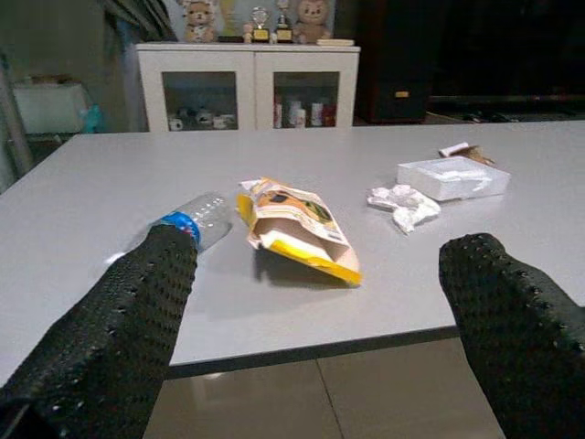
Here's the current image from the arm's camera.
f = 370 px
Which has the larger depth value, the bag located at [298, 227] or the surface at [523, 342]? bag located at [298, 227]
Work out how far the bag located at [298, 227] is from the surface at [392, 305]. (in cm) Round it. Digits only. 11
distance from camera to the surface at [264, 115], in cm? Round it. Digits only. 124
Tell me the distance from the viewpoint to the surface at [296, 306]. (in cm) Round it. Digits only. 34
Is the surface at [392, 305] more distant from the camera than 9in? yes
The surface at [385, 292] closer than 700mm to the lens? yes
